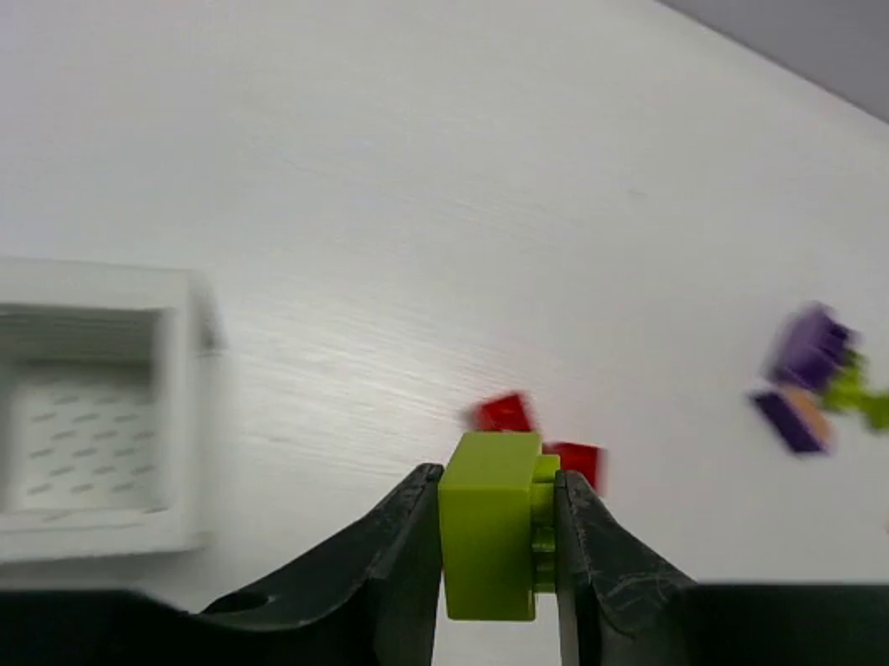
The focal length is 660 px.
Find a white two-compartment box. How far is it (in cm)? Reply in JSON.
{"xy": [106, 344], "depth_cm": 29.1}
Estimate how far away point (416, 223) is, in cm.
42.5
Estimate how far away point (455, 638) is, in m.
0.402
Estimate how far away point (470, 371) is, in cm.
42.6
